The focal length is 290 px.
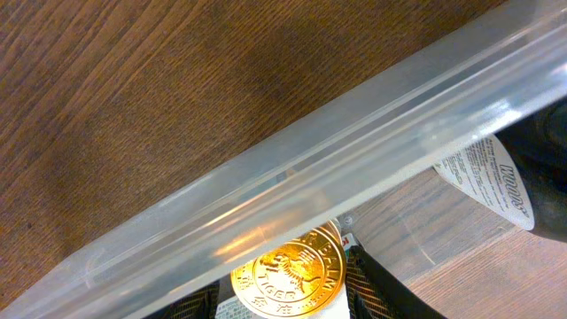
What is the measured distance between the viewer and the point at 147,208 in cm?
14.5

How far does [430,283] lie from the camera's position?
166 mm

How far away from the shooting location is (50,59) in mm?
124

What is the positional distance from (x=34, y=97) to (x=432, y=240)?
8.23 inches

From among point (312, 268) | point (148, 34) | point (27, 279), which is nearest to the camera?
point (312, 268)

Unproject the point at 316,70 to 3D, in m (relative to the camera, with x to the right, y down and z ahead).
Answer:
(0.015, -0.040, 0.129)

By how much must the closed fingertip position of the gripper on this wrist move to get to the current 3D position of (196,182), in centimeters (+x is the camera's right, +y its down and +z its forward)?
(-4.3, -2.3, 4.7)

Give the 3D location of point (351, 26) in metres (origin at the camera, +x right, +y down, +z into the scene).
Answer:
(0.029, -0.058, 0.124)

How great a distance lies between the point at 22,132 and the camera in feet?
0.43

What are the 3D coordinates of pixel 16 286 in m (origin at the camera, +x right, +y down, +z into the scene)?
(-0.146, 0.069, 0.156)

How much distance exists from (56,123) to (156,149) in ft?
0.15

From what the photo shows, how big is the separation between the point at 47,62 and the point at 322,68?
0.12 metres

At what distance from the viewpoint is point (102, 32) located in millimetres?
121

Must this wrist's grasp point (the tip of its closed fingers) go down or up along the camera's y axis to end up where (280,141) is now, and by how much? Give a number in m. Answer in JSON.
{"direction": "up", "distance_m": 0.043}

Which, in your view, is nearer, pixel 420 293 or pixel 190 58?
pixel 190 58

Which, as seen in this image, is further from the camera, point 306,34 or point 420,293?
point 420,293

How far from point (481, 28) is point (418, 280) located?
0.440 ft

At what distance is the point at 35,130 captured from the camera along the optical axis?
0.431 feet

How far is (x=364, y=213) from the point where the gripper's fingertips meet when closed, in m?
0.07

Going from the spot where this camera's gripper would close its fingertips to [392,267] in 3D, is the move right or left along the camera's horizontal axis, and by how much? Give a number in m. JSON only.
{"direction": "right", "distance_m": 0.062}

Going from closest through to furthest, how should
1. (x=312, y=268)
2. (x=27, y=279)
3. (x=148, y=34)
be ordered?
(x=312, y=268) < (x=148, y=34) < (x=27, y=279)

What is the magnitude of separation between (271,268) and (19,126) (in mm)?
134

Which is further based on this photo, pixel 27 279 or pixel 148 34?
pixel 27 279

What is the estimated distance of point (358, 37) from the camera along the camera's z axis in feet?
0.41

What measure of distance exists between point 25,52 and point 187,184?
89 mm

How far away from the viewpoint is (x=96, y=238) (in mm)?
149

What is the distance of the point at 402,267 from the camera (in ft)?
0.53
